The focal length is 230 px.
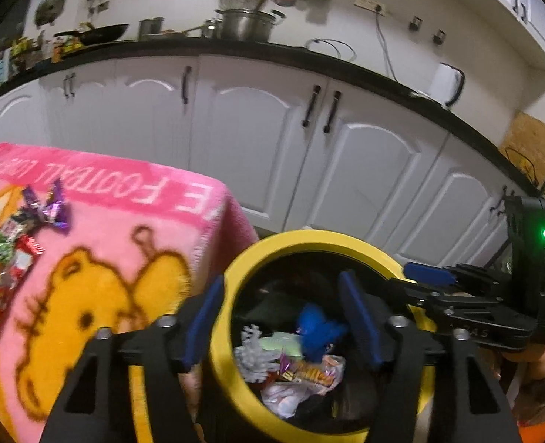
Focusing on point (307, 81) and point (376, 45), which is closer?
point (307, 81)

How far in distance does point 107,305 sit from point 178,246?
7.9 cm

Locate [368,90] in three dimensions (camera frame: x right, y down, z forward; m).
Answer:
(0.252, -0.350, 0.496)

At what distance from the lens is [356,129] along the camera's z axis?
0.574 metres

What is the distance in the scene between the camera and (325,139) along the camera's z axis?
24.32 inches

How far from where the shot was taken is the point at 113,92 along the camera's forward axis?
0.625 meters

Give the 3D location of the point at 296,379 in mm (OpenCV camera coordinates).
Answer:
(40, 274, 324)

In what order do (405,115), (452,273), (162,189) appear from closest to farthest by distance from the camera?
(452,273) → (162,189) → (405,115)

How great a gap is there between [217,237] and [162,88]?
25.99 inches

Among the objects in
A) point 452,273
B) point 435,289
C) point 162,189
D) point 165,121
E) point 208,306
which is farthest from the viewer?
point 165,121

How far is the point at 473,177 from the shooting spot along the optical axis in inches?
21.11

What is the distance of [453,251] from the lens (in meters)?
0.734

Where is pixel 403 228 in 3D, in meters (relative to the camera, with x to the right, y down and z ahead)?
(0.479, 0.026, 0.735)

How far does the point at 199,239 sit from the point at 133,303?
8.6 cm

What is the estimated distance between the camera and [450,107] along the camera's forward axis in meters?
0.679

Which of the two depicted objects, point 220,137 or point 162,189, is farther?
point 220,137

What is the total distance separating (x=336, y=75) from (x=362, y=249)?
18.20 inches

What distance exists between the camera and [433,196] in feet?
2.057

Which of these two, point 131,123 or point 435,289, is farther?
point 131,123

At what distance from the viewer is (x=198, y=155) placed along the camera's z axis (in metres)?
0.740

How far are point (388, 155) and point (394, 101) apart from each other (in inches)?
6.56

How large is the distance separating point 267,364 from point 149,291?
0.207 meters

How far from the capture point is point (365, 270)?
0.302 metres
